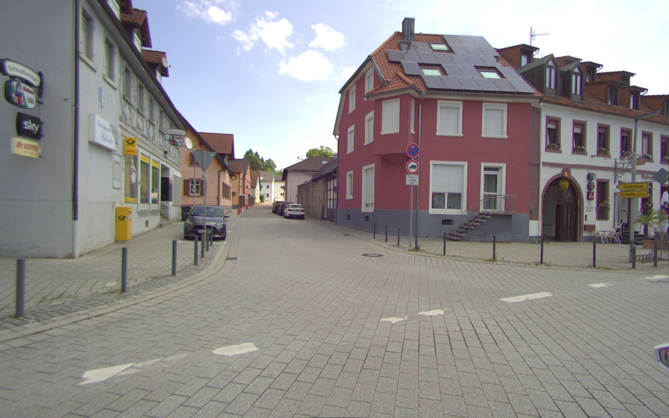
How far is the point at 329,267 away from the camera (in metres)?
8.78

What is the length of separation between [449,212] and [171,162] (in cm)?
1839

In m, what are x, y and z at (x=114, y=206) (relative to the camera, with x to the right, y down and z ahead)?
(-8.19, -0.18, 12.61)

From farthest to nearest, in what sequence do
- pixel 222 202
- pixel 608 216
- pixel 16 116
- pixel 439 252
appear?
pixel 222 202
pixel 608 216
pixel 439 252
pixel 16 116

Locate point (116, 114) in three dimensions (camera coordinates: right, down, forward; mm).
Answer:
(-8291, -3492, 12884)

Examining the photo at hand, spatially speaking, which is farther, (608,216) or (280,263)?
(608,216)

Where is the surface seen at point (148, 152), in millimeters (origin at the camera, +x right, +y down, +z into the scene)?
(-9540, -2887, 17389)

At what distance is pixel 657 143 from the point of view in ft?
81.4

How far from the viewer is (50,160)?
915cm

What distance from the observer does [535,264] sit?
10.3 m

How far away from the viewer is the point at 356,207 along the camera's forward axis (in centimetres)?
2328

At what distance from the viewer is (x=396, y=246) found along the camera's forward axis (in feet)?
47.4

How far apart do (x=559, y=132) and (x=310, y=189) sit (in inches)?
981

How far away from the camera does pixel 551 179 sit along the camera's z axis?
23.0 metres

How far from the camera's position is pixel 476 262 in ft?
34.3

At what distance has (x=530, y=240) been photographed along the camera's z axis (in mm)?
18828

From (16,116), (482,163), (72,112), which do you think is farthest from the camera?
(482,163)

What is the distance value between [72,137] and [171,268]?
5030mm

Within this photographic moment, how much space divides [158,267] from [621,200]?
27.9 metres

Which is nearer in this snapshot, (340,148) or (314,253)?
(314,253)

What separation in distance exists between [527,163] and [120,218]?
2000cm

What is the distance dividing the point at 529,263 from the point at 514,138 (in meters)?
11.0

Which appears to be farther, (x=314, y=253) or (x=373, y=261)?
(x=314, y=253)
